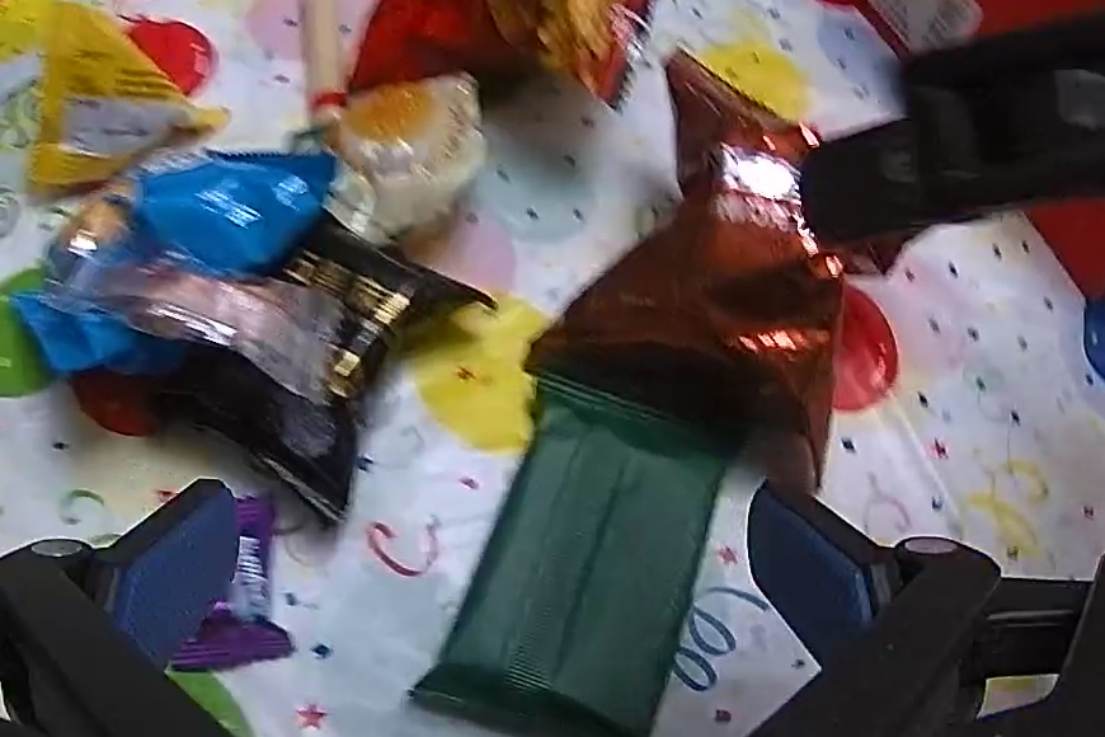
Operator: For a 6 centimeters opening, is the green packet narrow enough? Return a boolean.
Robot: True
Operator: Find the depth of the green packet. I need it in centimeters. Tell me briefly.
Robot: The green packet sits 19.1 centimeters from the camera.
